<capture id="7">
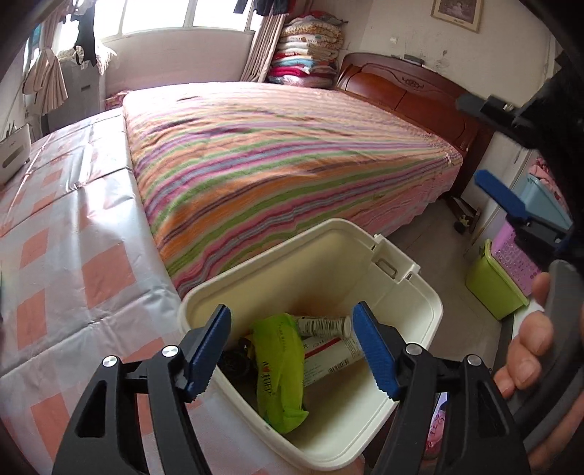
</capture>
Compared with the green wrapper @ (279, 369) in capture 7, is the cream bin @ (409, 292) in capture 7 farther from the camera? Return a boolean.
true

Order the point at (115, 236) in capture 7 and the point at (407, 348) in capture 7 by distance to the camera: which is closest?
the point at (407, 348) in capture 7

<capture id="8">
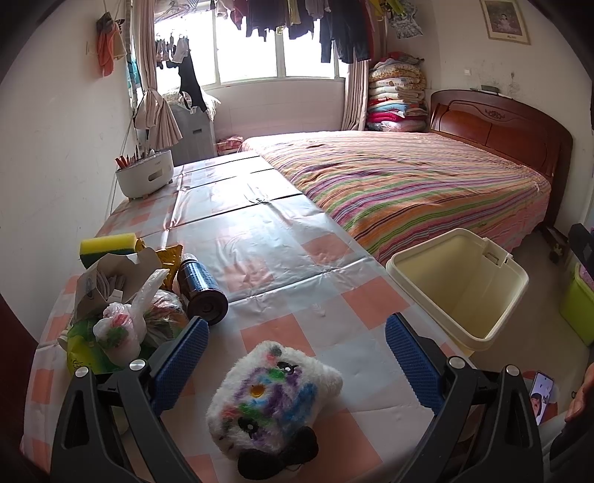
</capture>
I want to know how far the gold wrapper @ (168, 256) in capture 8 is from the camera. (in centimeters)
approx. 24.7 cm

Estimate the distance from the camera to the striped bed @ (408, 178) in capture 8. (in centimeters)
approx. 52.5 cm

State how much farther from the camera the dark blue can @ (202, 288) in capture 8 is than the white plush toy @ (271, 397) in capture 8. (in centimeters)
approx. 8.5 cm

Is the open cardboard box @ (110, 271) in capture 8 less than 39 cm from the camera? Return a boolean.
true

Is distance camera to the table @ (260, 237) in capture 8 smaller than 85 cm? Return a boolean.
true

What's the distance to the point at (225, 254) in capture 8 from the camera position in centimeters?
approx. 32.1 cm

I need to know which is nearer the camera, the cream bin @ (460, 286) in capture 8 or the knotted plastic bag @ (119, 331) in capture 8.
the knotted plastic bag

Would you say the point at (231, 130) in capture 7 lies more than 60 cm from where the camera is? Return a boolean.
false

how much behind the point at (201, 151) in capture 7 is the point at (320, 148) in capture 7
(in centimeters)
approx. 9.7 cm

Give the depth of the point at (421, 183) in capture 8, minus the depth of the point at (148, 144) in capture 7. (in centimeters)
15.8 cm

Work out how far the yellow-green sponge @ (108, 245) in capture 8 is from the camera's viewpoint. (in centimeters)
approx. 21.7 cm

